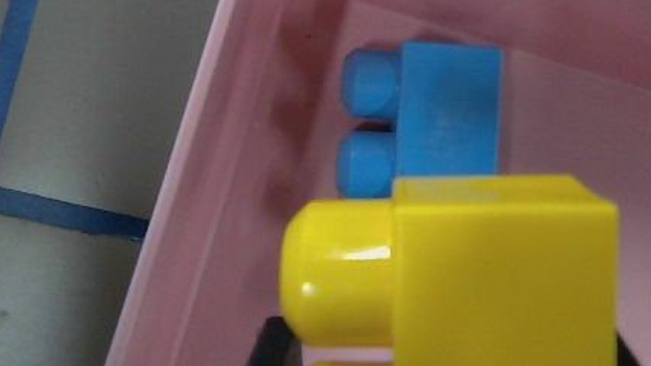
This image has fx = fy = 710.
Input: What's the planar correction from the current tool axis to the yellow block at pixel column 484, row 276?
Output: 0.4 cm right and 3.2 cm up
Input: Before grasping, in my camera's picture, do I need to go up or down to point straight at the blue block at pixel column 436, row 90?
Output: up
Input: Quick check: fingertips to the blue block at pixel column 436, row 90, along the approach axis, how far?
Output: about 10.5 cm
